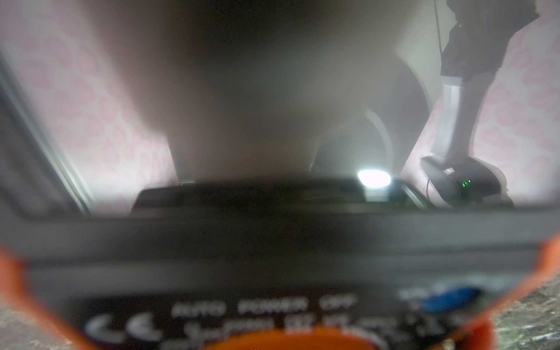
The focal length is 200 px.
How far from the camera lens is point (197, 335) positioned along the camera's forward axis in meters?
0.047

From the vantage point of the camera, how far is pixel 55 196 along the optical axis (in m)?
0.076

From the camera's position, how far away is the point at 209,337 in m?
0.048

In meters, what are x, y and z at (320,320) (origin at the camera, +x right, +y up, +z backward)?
(0.011, -0.031, -0.045)

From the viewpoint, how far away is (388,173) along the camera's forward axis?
0.269 feet

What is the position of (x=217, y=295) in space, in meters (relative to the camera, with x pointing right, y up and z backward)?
(-0.015, -0.031, -0.053)

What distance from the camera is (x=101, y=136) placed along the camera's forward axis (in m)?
0.069

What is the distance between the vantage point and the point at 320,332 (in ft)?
0.150

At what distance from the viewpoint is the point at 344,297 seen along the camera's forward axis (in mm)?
45

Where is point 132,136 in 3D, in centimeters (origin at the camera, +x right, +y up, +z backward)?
(-4.8, 1.2, -6.7)

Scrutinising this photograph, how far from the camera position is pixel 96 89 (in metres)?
0.059

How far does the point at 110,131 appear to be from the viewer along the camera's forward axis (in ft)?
0.220
